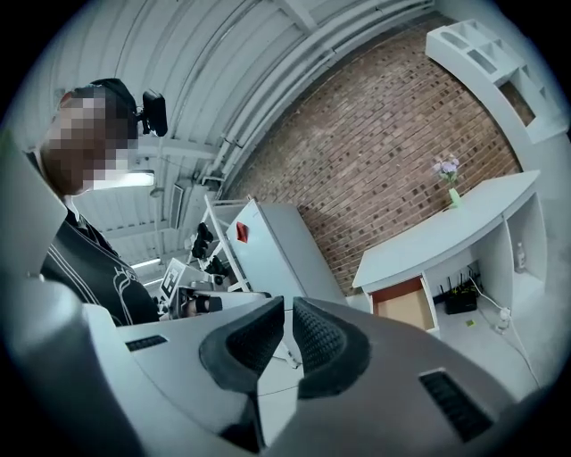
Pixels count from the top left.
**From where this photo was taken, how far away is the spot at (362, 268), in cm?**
83.9cm

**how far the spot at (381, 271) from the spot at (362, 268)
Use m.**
0.209m

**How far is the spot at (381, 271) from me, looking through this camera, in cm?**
63.4cm

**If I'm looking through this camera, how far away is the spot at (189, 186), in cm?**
183.4cm

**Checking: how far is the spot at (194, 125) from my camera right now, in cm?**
131.2cm

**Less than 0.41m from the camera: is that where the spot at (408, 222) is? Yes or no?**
No

